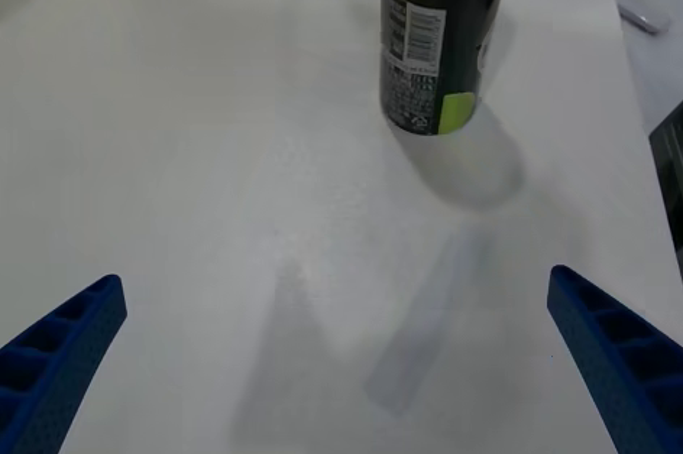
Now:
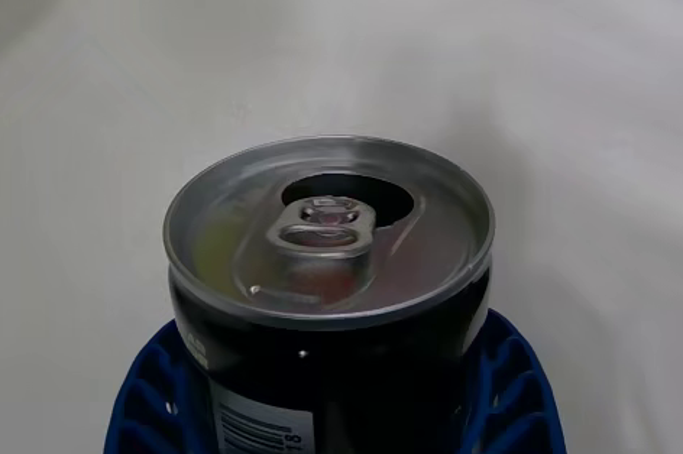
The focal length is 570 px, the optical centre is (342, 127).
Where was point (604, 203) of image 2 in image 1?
hidden
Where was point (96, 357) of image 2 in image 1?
[112, 150]
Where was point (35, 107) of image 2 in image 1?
[53, 27]
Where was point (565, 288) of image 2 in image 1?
hidden
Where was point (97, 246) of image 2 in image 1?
[106, 93]
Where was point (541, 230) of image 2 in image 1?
hidden
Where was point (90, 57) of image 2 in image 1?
out of view
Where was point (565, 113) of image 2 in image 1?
out of view
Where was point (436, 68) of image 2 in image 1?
out of view
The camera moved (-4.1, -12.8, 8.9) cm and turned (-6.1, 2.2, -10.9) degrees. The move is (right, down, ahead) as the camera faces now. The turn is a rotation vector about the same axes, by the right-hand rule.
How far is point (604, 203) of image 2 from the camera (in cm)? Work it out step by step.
Same point in image 1: hidden, so can't triangulate
Depth by eye ≈ 26.0 cm
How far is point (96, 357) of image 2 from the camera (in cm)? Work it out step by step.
Same point in image 1: (112, 150)
Lens distortion: small
With the camera's turn undone = (112, 150) rotated by (6.1, -2.2, 10.9) degrees = (91, 42)
Parallax in y = 42 − 357 = -315 px
Pixels from centre = 42 − 127 = -85 px
Depth = (focal length × move down − pixels from centre × move ahead) ÷ parallax = (570 × (-12.8) − (-85) × 8.9) ÷ (-315) = (-7296 − (-756.5)) ÷ (-315) = -6539.5 ÷ (-315) = 20.8 cm
